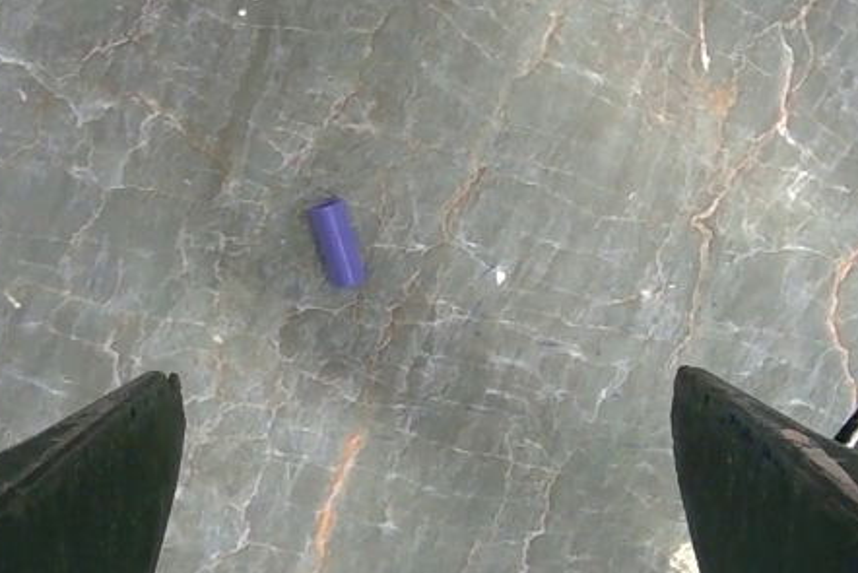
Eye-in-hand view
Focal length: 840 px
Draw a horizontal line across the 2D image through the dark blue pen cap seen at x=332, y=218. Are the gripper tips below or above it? below
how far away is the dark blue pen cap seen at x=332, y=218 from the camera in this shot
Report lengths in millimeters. 296mm
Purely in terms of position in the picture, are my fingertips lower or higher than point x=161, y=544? higher
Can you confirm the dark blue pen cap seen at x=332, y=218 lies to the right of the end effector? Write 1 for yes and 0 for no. 0
